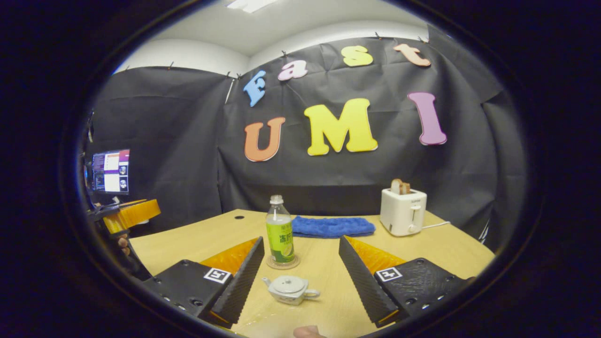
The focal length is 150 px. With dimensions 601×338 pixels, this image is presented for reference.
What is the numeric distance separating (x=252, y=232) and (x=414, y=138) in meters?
0.817

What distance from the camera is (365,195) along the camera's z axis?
0.629 meters

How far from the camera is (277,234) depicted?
0.305 meters

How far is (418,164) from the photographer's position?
512 mm

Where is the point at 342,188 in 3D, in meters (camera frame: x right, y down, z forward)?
(0.184, 0.081, 0.670)

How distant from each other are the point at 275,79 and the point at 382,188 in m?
1.070

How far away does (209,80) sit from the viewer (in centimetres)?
92.2

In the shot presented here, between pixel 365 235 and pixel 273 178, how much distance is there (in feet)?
1.907

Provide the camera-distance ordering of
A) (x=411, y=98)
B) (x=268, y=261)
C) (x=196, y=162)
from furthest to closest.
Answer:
1. (x=196, y=162)
2. (x=411, y=98)
3. (x=268, y=261)

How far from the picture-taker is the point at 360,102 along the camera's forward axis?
2.093ft

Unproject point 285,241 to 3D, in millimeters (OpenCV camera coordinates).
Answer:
(-39, 181, 313)

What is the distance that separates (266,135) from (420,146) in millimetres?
832

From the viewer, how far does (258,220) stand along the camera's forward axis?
0.679 meters

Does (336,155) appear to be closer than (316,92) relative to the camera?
Yes

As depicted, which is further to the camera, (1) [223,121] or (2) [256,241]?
(1) [223,121]

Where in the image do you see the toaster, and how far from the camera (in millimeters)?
(403, 212), 368 millimeters

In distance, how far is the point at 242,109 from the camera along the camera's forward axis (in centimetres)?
101.5

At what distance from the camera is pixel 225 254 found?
3.62 inches

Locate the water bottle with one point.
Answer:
(280, 233)
